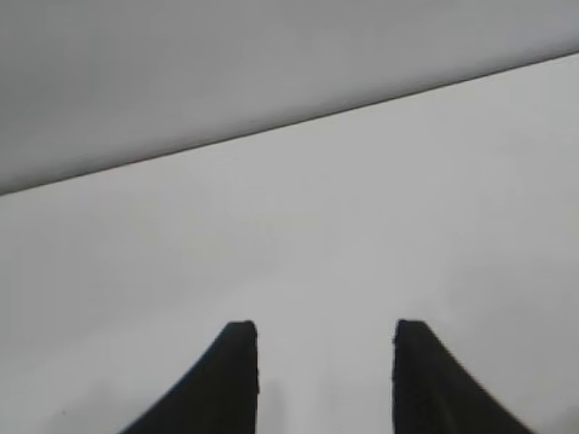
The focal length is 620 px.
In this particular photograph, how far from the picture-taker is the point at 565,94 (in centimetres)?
38.6

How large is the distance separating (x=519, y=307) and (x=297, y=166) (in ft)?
0.47

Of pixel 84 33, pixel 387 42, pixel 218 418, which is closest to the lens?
pixel 218 418

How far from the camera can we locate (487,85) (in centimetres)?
38.5

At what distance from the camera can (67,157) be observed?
0.34 metres

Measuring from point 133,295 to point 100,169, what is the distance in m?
0.08

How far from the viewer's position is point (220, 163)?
34.7 cm

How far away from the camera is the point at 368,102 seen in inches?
15.17

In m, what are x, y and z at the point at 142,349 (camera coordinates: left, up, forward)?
(0.070, -0.063, 0.301)

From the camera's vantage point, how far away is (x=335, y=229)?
0.34 meters

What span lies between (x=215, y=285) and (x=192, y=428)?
0.24 m

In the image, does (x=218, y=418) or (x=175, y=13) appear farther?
(x=175, y=13)

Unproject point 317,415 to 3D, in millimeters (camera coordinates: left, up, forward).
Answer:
(-13, -93, 294)

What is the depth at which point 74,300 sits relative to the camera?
309 mm

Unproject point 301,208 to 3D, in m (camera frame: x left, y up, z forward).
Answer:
(-0.007, 0.005, 0.339)

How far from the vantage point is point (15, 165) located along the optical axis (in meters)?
0.33

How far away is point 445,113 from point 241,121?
0.12m

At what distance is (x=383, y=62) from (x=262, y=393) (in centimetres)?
19.4

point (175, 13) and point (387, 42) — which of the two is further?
point (387, 42)

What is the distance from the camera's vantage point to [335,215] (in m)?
0.34

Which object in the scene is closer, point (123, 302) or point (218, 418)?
point (218, 418)

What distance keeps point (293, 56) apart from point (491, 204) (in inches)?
5.43

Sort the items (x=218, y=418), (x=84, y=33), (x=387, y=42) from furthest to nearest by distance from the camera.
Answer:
(x=387, y=42) > (x=84, y=33) > (x=218, y=418)
